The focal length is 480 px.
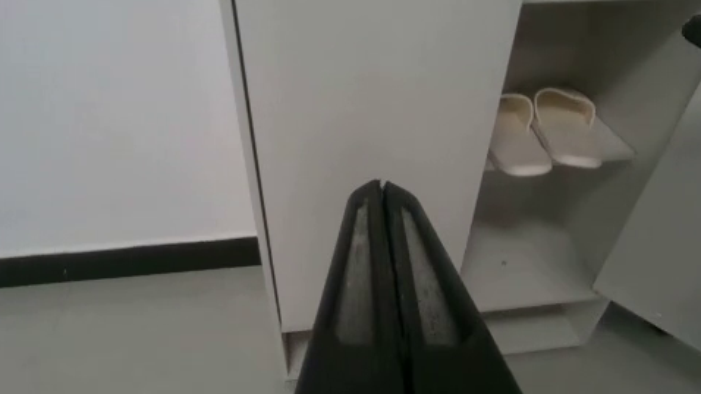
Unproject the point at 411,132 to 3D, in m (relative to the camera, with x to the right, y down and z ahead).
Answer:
(0.055, -0.058, 0.438)

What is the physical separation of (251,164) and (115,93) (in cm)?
32.6

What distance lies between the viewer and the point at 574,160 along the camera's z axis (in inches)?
21.61

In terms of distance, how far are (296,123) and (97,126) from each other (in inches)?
15.44

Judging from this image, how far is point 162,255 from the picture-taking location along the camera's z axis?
80.4 cm

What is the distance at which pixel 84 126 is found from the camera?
2.149 ft

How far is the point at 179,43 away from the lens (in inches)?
23.85

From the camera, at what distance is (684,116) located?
19.23 inches

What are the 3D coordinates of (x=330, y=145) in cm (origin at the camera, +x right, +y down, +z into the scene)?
(-1.8, -4.5, 43.0)

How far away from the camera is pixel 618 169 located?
0.616m

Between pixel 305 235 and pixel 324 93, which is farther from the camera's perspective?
pixel 305 235

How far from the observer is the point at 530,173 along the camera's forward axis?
53.7 cm

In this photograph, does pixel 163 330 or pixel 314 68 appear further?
pixel 163 330

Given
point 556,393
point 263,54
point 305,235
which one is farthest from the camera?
point 556,393

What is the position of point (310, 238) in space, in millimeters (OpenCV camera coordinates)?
(-42, 43, 495)

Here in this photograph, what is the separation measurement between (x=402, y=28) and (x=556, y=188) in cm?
50.2

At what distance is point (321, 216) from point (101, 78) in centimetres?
36.6

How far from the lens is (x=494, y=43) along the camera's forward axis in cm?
39.9

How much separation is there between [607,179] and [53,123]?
743 millimetres

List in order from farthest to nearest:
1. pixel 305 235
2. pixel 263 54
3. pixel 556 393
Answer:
pixel 556 393 → pixel 305 235 → pixel 263 54

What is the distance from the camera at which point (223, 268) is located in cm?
83.9

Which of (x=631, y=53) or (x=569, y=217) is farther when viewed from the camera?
(x=569, y=217)

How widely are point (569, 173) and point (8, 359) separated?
0.897 m
